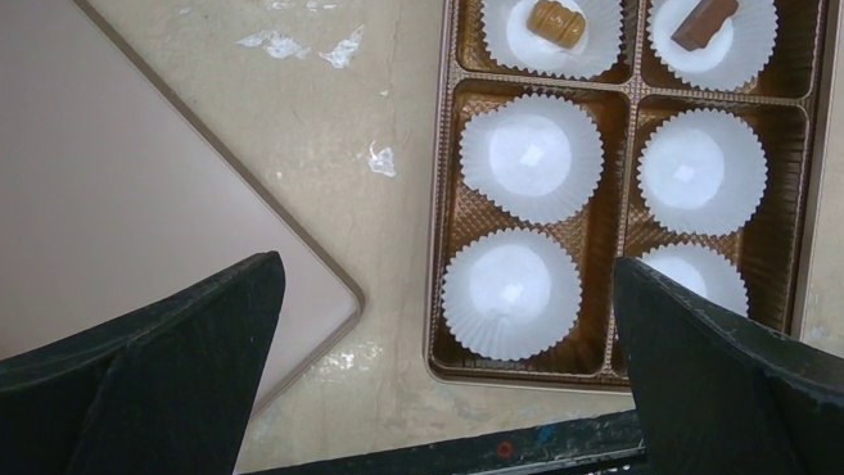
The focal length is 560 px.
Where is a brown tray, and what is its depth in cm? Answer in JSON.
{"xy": [635, 95], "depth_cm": 28.6}
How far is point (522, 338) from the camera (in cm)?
31.5
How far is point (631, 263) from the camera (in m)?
0.134
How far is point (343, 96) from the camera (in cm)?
33.3
